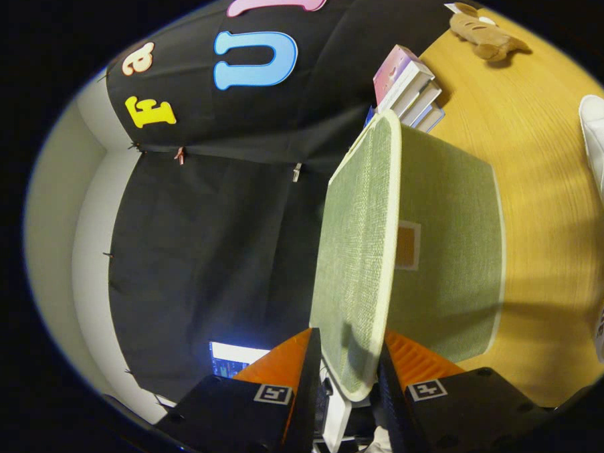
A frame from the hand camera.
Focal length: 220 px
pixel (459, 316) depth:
14.3 centimetres
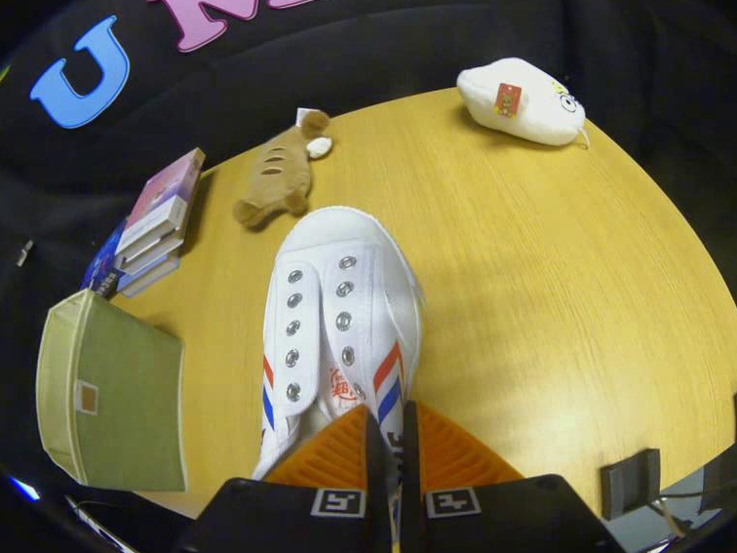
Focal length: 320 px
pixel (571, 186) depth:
32.4 centimetres
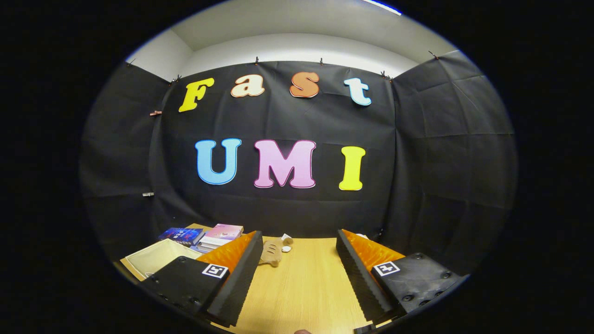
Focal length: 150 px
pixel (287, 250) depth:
64.5 centimetres
